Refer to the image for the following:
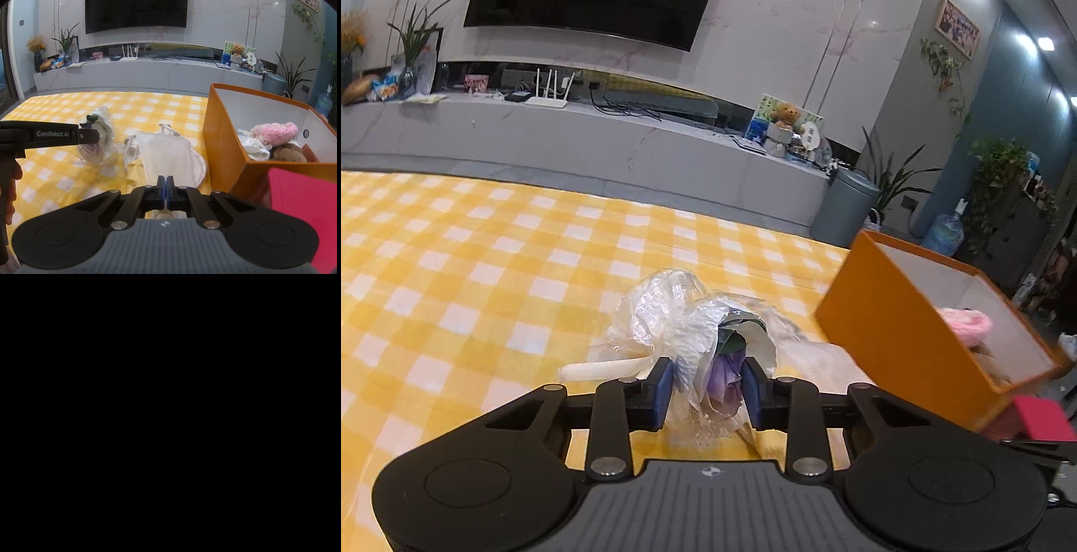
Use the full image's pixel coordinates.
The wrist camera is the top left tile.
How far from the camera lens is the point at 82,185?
0.231 m

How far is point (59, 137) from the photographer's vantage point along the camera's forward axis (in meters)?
0.111

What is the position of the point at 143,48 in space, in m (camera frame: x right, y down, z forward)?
(-0.266, -1.103, 1.613)

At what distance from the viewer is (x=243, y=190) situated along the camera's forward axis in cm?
15.5

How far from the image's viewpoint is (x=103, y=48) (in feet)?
5.393

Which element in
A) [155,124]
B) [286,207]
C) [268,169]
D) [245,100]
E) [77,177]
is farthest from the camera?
[155,124]

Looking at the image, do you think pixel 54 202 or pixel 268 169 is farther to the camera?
pixel 54 202

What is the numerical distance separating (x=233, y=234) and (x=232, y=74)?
1697mm

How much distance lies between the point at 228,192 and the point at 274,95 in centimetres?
26.3

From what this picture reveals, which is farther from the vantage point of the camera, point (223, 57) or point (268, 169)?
point (223, 57)

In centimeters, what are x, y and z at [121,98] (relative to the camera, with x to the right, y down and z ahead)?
(-14.3, -13.8, 47.9)

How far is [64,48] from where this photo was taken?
1.504 metres

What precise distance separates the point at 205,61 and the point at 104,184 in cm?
176.0

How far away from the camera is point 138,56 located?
1.646m

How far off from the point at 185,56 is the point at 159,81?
1.473 ft

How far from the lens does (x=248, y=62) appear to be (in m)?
1.430

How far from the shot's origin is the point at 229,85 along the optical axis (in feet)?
0.944
